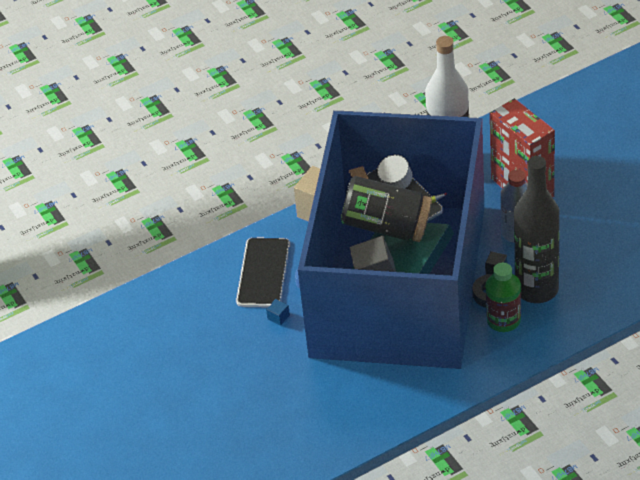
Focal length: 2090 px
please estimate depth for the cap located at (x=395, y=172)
360 cm
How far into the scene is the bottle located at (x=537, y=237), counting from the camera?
347 cm
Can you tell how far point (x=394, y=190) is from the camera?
351 cm
